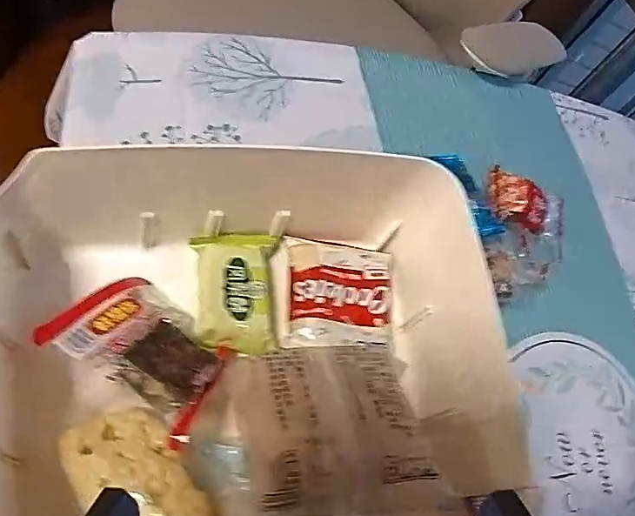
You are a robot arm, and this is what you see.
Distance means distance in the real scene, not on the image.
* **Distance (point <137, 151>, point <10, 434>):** 15.1 centimeters.
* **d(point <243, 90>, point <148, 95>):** 7.1 centimeters.
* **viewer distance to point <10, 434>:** 22.3 centimeters.
